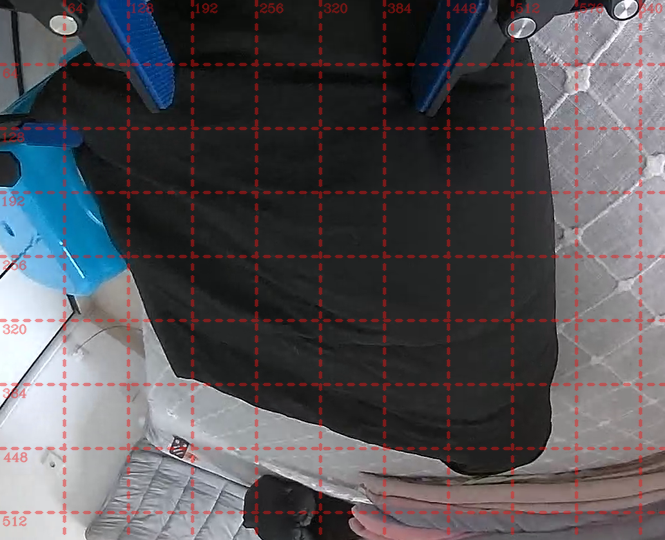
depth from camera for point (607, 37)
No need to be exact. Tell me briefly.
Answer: About 13 centimetres.
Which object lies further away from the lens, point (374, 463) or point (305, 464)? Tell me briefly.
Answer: That's point (305, 464).
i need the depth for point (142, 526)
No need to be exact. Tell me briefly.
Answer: The depth is 131 centimetres.
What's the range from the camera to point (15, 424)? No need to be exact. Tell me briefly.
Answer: Estimated at 135 centimetres.
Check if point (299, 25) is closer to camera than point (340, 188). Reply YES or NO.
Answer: YES
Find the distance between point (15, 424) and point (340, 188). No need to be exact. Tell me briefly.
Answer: It's about 207 centimetres.
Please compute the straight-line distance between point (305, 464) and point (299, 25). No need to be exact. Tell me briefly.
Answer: That's roughly 93 centimetres.
